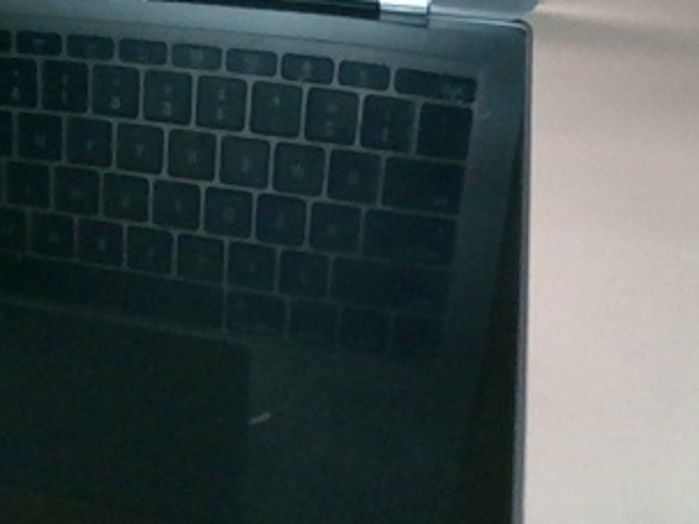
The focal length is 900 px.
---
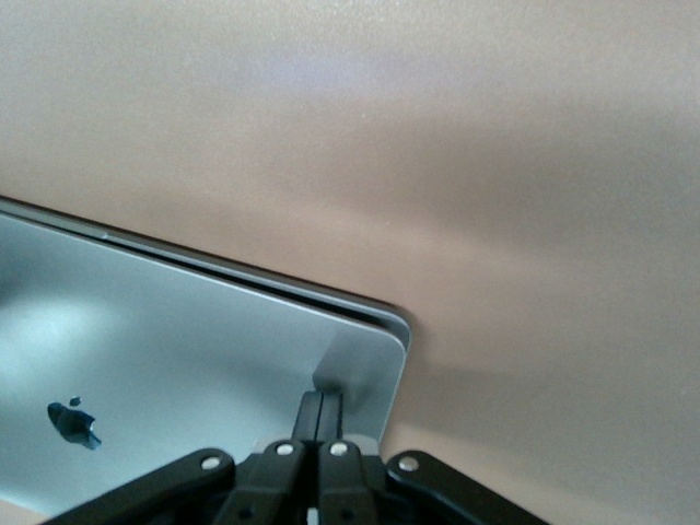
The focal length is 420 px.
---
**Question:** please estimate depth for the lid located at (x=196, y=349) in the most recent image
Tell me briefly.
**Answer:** Approximately 177mm.

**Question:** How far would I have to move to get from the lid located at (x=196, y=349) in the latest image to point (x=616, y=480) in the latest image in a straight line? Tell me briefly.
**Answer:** That's roughly 181mm.

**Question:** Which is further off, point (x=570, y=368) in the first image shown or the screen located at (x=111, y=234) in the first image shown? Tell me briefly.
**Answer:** My answer is point (x=570, y=368) in the first image shown.

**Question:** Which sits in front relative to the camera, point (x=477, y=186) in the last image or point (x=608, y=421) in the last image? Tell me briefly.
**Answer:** Point (x=477, y=186) in the last image is nearer the lens.

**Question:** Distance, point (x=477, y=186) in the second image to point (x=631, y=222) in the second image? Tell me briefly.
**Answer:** ~48mm

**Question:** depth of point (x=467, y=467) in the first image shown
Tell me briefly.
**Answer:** I'd say 161mm.

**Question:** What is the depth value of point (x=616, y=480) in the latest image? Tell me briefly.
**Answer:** The camera is 171mm from point (x=616, y=480) in the latest image.

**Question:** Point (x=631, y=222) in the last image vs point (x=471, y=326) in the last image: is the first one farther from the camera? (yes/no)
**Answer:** No.

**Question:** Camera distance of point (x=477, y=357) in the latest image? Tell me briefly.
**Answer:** Depth: 161mm.

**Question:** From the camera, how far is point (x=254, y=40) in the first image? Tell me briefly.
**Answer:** Close to 274mm.

